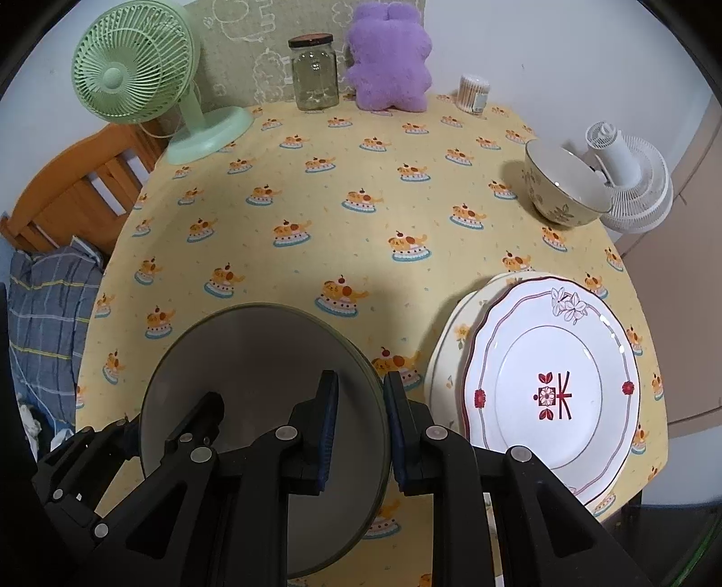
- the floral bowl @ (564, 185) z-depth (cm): 26.0
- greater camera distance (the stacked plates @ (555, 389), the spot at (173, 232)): spot at (173, 232)
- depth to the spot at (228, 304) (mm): 232
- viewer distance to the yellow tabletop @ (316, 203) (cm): 27.9
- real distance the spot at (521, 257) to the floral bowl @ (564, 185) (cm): 14.6
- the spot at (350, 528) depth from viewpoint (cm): 8.2
